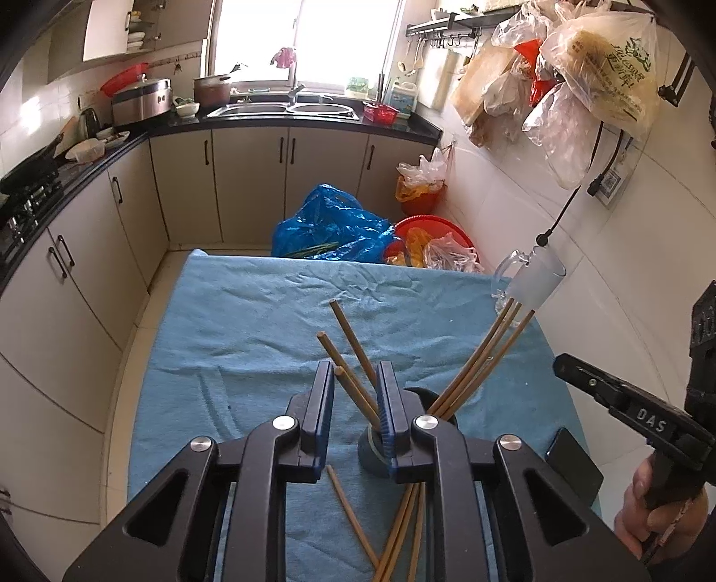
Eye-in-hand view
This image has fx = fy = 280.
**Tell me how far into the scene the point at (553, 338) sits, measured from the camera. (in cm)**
around 57.6 cm

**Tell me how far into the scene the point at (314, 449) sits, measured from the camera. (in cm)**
around 7.3 cm

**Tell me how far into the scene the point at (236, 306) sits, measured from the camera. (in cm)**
around 39.1 cm

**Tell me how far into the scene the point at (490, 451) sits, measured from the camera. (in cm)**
around 6.9 cm

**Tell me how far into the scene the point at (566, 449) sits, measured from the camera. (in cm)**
around 30.1 cm

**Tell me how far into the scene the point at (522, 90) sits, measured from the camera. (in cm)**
around 52.1 cm

